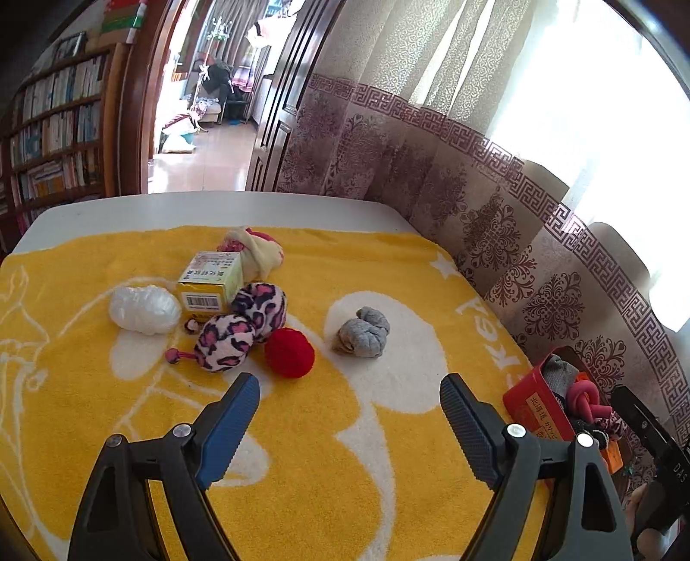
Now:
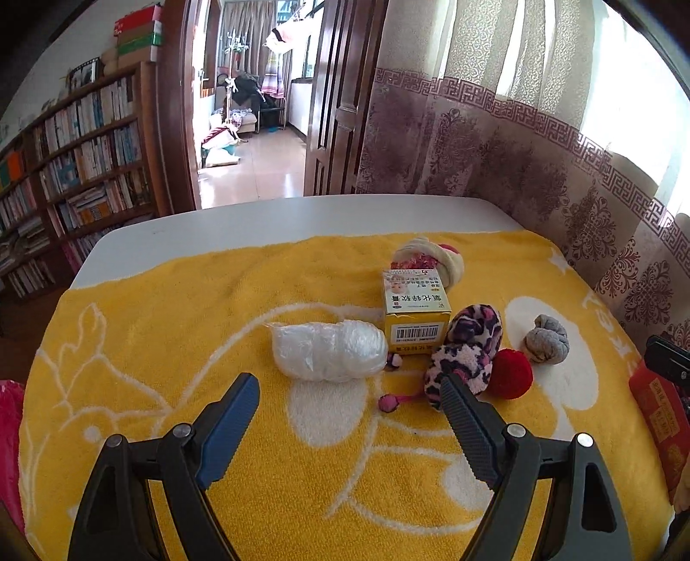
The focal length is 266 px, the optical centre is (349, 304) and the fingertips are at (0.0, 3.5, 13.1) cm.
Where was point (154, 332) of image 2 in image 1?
[55, 289]
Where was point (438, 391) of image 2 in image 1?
[197, 348]
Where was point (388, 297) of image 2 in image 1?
[186, 271]
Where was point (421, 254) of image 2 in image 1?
[232, 239]
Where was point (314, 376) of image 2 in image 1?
[127, 325]
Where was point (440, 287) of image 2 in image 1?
[230, 266]
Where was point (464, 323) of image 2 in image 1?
[238, 297]
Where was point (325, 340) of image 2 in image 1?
[134, 298]
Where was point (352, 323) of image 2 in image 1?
[152, 287]
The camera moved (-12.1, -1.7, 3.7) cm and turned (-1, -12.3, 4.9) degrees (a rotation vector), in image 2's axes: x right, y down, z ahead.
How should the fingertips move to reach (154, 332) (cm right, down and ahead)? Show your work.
Same point in image 1: (55, 289)
Lens distortion: noticeable, but triangulation still works here
Corrected for the turn = (55, 289) rotated by (1, 12.3, -4.9) degrees = (158, 306)
Disparity in y = 306 - 332 = -26 px
Pixels from centre = 306 - 304 = 2 px
Depth = (focal length · move down - pixels from centre · move ahead) / disparity = (266 · (-1.7) - 2 · 3.7) / (-26) = (-452.2 - 7.4) / (-26) = -459.6 / (-26) = 17.7 cm
Right of the camera ≈ -16.3 cm
Down from the camera ≈ 2.3 cm
From the fingertips = (right, down, depth) - fingertips = (-16.3, 2.3, 17.7) - (0.0, 3.5, 13.1) = (-16.3, -1.2, 4.6) cm
Between the fingers? no
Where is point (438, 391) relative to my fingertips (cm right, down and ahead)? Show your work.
Same point in image 1: (197, 348)
Lens distortion: too large to triangulate
Depth by eye ≈ 14.8 cm
Right of the camera ≈ 5.4 cm
Down from the camera ≈ 5.3 cm
From the fingertips = (right, down, depth) - fingertips = (5.4, 5.3, 14.8) - (0.0, 3.5, 13.1) = (5.4, 1.8, 1.7) cm
Between the fingers? no
